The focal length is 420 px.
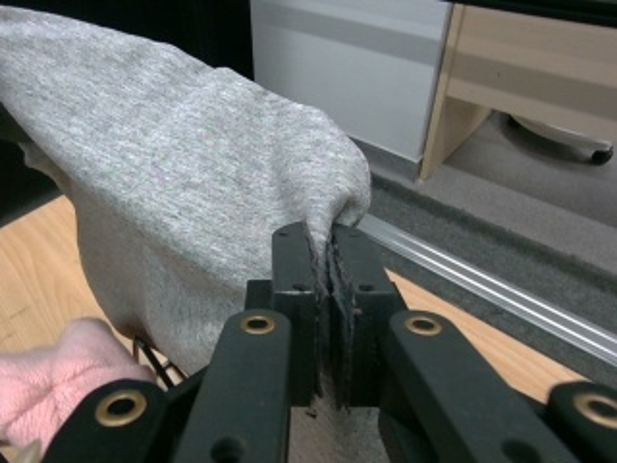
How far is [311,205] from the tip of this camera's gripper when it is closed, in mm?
14

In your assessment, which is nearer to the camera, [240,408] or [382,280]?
[240,408]

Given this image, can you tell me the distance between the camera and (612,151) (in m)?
1.554

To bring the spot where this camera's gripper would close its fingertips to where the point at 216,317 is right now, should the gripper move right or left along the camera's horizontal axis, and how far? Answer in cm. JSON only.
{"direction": "left", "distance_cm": 3.0}

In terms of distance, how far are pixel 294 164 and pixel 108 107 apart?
0.220 feet

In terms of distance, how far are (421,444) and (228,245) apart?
67 mm

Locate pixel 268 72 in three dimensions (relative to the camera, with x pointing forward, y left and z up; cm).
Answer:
(168.2, 16.2, 64.3)

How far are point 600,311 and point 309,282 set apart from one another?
127.8 centimetres

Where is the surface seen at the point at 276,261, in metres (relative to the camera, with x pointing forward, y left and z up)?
(0.088, 0.007, -0.006)

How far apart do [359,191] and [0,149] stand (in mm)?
1541

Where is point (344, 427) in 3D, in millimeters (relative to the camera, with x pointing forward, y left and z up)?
(83, -7, -39)

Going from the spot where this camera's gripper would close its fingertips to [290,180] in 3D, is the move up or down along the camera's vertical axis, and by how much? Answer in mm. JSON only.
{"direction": "up", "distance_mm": 22}

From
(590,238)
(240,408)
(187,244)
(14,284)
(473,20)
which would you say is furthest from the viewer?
(590,238)

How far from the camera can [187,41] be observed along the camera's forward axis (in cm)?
136.5

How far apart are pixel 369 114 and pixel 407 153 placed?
0.191m

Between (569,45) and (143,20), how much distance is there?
3.886ft

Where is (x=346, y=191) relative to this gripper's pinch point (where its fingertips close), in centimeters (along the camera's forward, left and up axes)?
(1.0, -0.9, 1.8)

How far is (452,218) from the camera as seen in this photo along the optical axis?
53.66 inches

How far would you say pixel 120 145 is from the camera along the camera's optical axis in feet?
0.427

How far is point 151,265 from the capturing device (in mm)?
150

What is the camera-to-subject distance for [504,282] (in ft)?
3.843

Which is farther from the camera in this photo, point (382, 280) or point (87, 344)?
point (87, 344)

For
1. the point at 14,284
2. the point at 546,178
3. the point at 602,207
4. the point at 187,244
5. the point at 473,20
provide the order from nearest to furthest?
the point at 187,244 < the point at 14,284 < the point at 473,20 < the point at 602,207 < the point at 546,178

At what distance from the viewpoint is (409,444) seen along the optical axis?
6.4 centimetres

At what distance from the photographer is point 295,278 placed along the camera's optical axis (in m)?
0.082

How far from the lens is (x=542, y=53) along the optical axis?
3.548 ft

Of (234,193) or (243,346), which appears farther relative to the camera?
(234,193)
